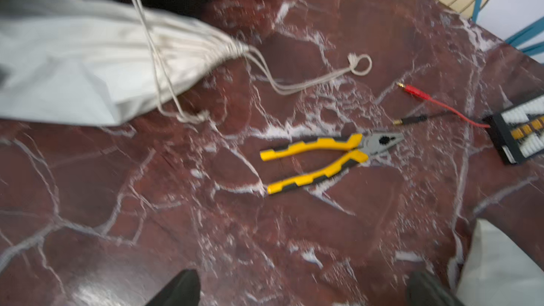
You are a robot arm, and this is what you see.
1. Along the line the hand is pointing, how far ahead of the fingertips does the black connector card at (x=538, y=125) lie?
10 in
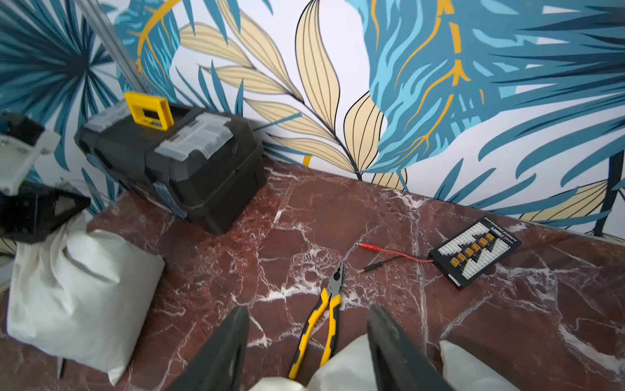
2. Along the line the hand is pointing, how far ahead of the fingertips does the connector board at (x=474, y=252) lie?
9 in
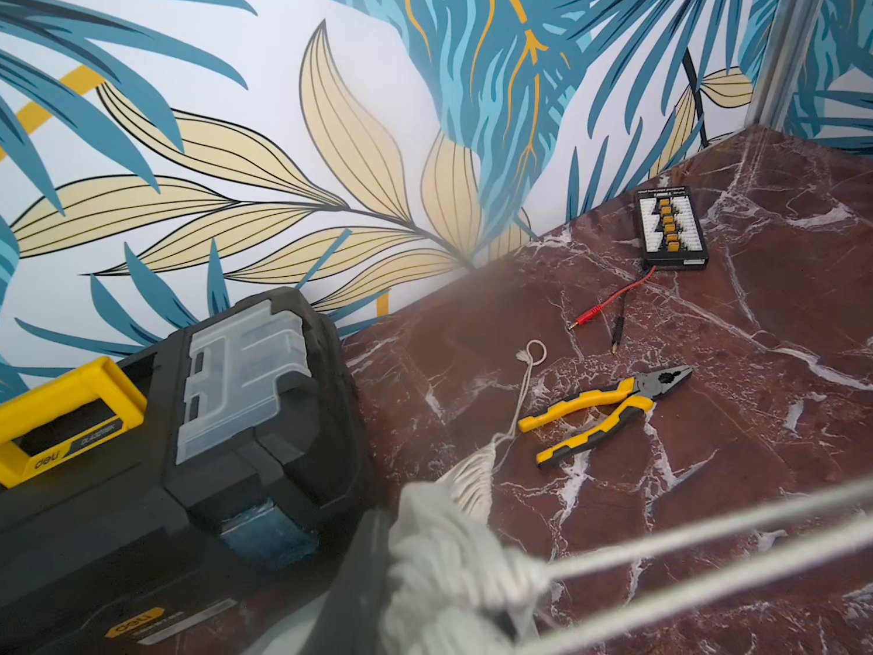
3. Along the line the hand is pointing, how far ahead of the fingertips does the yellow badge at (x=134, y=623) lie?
5 in
